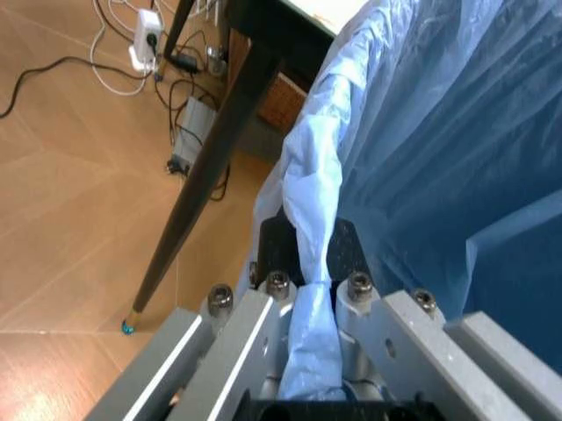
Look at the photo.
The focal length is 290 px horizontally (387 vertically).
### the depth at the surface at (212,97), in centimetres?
126.6 centimetres.

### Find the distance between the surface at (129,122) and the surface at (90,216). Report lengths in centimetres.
31.3 centimetres.

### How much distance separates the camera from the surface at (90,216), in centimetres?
81.4 centimetres.

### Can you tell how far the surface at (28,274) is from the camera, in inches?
27.2 inches.

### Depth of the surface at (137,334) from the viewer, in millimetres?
765 millimetres.

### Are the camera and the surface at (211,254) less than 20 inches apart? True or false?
False.

